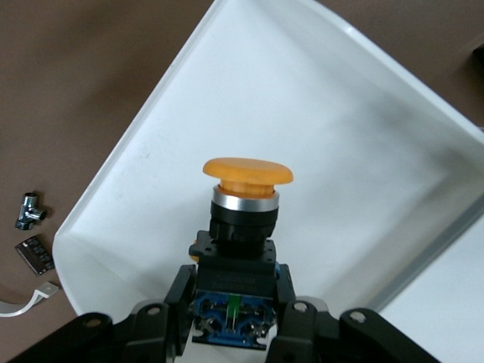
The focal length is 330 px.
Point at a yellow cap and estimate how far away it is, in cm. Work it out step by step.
Pixel: (245, 178)
Edge pixels: (210, 175), (291, 181)
Size in the image = √((291 − 210)² + (181 − 175)²) = 81 px
Actual size ≈ 3.6 cm
Distance = focal length × actual size / size in the image = 330 × 3.6 / 81 = 14.7 cm
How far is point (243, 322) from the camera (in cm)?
13.6
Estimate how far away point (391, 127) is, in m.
0.23
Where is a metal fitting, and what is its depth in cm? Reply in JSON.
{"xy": [28, 215], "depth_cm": 47.6}
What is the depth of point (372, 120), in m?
0.23
